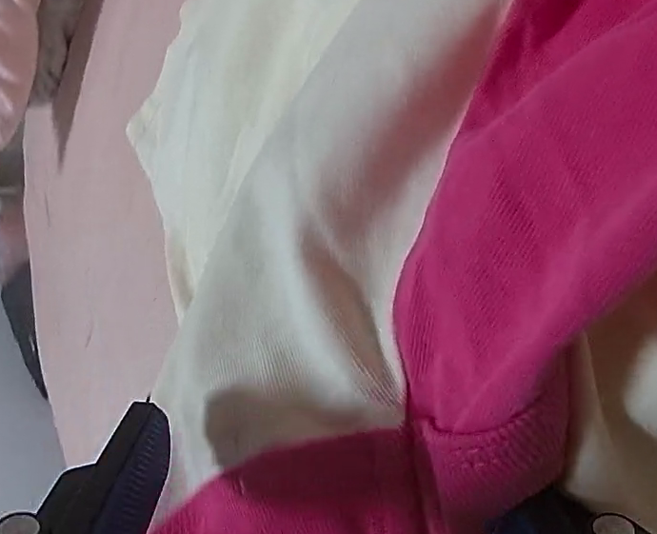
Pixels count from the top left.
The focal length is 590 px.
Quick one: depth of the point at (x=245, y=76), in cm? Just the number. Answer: 28.0
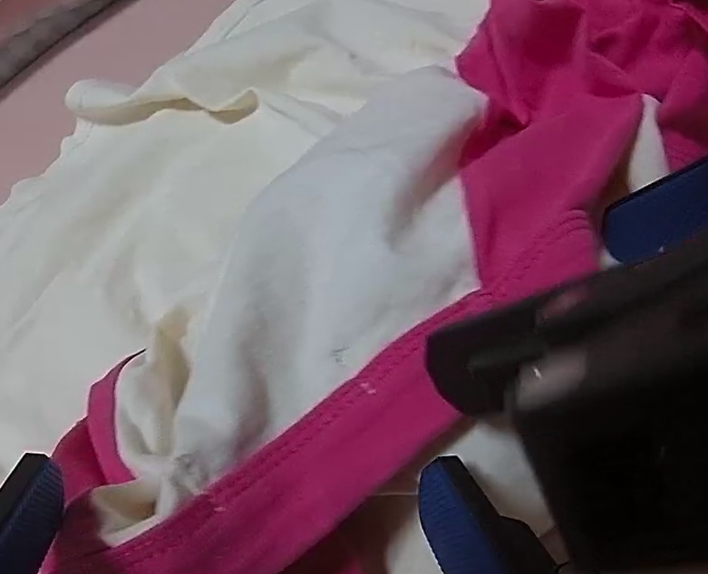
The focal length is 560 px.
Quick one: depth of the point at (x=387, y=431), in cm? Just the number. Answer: 12.2
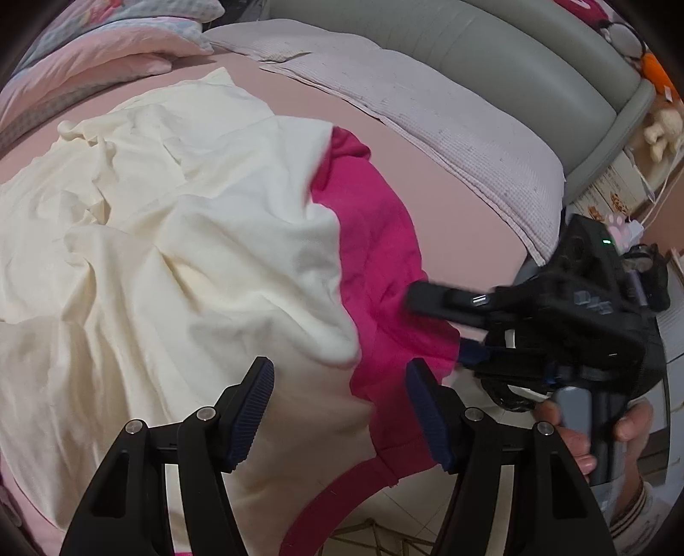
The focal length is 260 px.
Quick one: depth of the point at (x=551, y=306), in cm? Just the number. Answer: 7.2
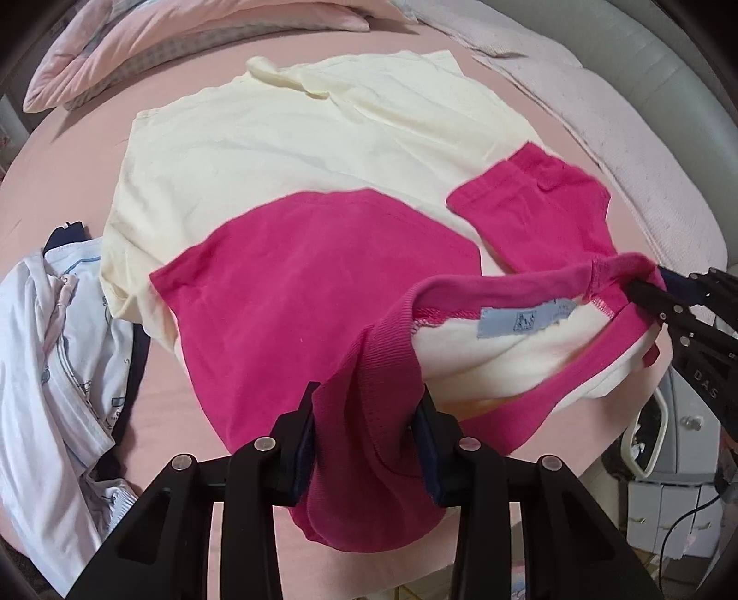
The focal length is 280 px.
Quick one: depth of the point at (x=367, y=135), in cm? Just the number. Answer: 23.6
